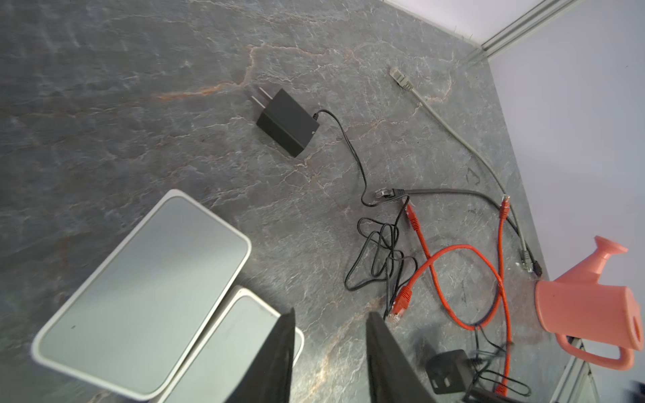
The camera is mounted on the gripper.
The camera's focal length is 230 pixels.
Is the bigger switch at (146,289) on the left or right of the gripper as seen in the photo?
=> Left.
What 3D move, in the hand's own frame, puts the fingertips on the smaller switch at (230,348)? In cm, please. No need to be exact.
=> 7 centimetres left / 7 centimetres down / 4 centimetres forward.
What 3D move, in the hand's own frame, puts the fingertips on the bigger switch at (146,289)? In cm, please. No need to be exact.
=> 11 centimetres left / 2 centimetres down / 4 centimetres forward.
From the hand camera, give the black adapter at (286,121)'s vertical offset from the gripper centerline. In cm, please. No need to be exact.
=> 5 centimetres up.
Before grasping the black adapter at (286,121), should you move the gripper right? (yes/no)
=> No.
